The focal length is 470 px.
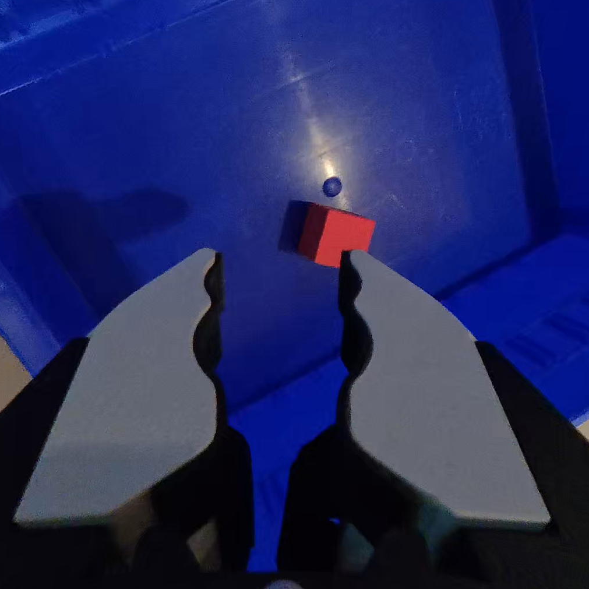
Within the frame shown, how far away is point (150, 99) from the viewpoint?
0.197m

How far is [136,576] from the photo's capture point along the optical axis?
0.175 ft

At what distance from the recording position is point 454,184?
0.844 ft

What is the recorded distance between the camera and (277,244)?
0.236m

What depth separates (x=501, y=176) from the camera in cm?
26.5

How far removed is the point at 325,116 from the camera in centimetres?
22.3

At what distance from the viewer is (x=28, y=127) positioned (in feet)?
0.610

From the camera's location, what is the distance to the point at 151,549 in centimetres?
5.9
